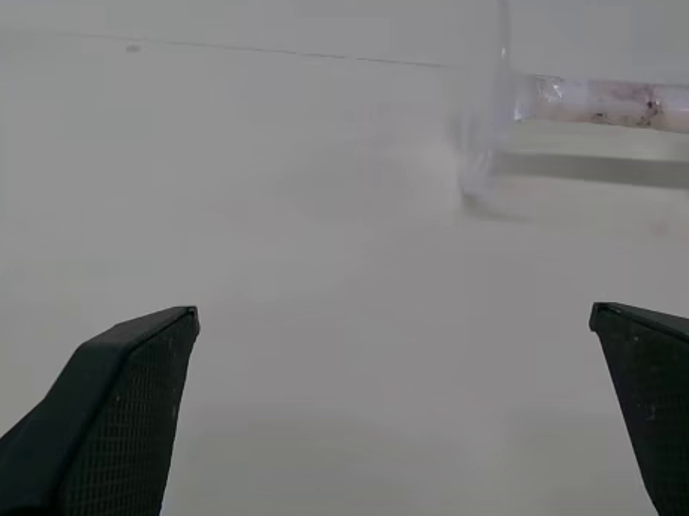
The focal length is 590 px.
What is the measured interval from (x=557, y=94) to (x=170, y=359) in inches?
6.39

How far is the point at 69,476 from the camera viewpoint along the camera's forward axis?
0.058m

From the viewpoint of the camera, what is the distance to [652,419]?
0.085 metres

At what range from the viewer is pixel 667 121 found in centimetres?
19.9

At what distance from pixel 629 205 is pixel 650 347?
0.144 meters

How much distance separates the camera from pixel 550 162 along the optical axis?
0.751 feet

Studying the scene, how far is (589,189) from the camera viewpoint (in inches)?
8.59

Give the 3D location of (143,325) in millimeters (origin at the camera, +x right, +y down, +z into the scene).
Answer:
(-30, 10, 87)

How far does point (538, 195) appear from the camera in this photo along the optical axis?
21.6 cm

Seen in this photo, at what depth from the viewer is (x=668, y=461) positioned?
8.1 cm

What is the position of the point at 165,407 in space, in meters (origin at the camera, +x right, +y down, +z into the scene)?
(-0.026, 0.021, 0.083)

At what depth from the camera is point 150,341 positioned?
80 millimetres

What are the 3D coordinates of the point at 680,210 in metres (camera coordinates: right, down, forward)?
(0.121, -0.017, 0.213)

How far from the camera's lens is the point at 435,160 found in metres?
0.229
